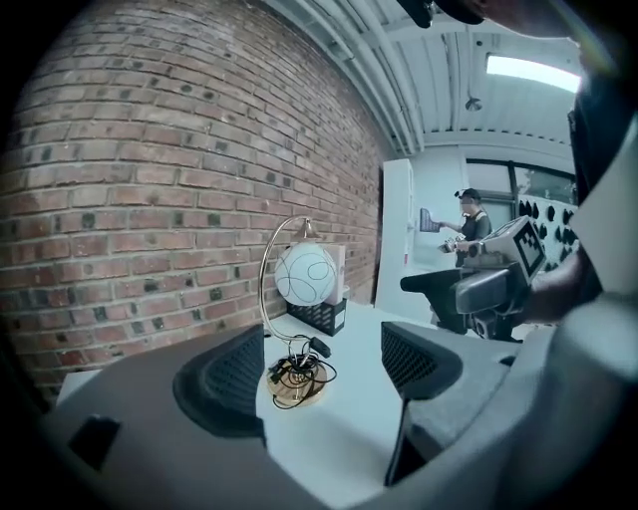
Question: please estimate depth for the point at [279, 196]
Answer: Estimated at 568 millimetres.

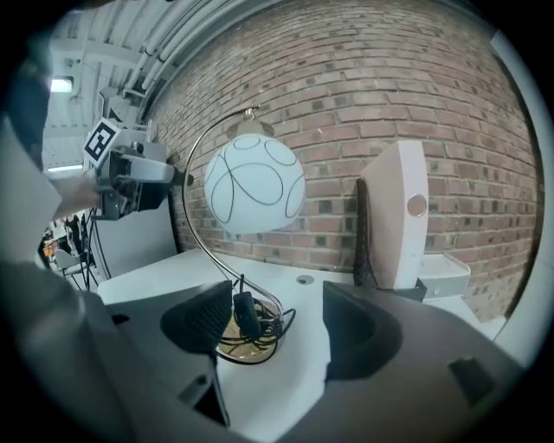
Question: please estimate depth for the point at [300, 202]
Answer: Estimated at 147 millimetres.

